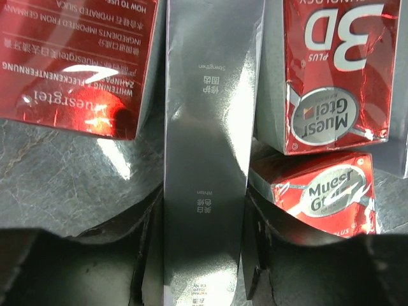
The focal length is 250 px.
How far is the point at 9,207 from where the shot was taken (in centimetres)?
14.1

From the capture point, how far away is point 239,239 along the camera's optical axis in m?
0.117

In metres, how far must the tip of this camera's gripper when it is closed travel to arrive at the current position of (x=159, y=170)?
0.029

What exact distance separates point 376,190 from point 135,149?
17.2cm

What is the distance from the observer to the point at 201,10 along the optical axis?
93mm

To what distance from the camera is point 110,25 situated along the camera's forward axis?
0.093m

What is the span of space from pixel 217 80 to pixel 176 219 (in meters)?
0.063

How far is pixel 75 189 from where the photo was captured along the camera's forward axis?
5.70 inches

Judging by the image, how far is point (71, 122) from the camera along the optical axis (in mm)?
100

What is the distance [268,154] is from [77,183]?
114 mm

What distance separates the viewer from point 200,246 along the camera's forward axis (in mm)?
117

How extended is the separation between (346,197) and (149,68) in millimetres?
116

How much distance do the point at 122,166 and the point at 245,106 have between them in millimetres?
83

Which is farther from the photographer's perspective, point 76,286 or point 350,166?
point 350,166

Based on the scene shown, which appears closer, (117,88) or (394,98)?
(117,88)

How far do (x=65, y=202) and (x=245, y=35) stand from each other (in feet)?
0.436

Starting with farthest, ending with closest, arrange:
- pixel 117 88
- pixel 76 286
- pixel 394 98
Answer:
pixel 394 98 > pixel 117 88 > pixel 76 286

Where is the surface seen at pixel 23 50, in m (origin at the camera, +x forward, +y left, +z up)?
(0.092, 0.068, 0.038)

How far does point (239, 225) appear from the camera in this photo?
11.5 cm

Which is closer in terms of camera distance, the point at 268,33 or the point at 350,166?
the point at 268,33

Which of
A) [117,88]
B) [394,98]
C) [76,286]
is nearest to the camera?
[76,286]

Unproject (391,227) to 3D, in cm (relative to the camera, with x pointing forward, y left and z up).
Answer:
(19.1, -14.2, -5.7)

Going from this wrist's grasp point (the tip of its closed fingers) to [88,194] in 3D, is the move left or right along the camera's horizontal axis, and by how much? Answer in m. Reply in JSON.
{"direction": "left", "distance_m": 0.068}

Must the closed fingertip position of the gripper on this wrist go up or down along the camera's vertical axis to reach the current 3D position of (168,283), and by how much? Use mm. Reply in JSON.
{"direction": "down", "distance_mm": 45}

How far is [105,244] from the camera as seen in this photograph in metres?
0.079

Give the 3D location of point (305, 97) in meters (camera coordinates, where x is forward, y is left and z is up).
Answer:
(0.116, -0.046, 0.026)

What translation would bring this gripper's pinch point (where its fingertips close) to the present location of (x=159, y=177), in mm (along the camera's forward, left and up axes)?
(2, 28, 4)
